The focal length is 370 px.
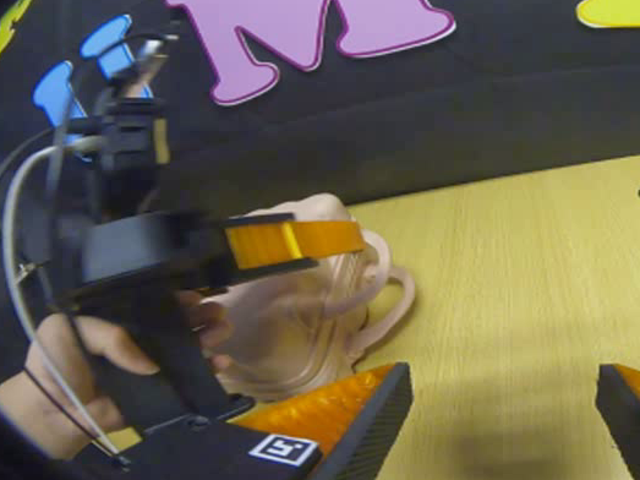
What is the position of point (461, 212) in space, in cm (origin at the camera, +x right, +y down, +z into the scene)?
(20.9, -4.7, 51.7)

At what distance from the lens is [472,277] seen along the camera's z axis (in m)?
0.396

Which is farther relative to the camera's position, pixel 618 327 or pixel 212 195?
pixel 212 195

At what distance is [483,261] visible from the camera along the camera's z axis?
1.337 ft

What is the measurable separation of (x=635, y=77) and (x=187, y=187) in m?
0.833

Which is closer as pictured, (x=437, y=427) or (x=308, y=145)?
(x=437, y=427)

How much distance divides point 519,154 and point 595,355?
0.392 metres

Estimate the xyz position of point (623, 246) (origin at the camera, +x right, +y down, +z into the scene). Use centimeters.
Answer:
(32.2, 0.7, 30.1)

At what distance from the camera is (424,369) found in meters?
0.327

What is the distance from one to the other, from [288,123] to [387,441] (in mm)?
540

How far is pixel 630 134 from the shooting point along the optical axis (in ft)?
1.305

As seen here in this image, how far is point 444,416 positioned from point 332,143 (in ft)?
1.539

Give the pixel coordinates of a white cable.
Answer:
(10,243)

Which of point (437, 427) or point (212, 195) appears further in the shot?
point (212, 195)

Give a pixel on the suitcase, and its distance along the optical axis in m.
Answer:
(297, 317), 0.314 m

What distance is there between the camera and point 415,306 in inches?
15.99

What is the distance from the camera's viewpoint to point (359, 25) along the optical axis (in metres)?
0.405

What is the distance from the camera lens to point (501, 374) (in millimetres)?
275

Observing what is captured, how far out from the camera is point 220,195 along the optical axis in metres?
0.739
